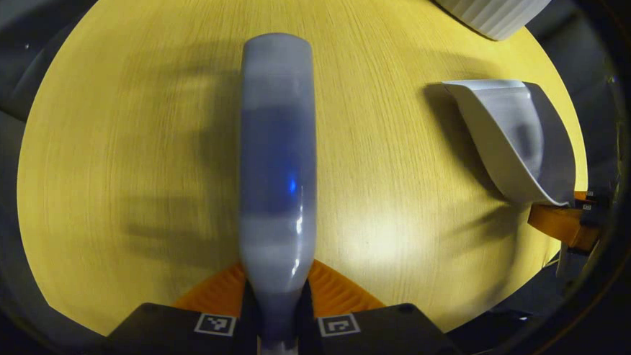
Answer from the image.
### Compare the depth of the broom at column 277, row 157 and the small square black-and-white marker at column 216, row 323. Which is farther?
the broom

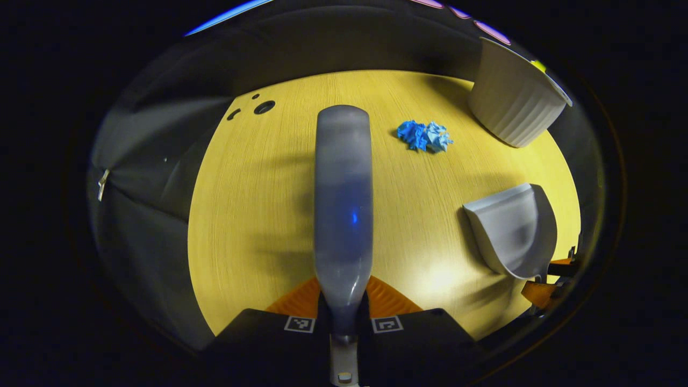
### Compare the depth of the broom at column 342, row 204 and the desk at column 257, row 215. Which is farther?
the desk

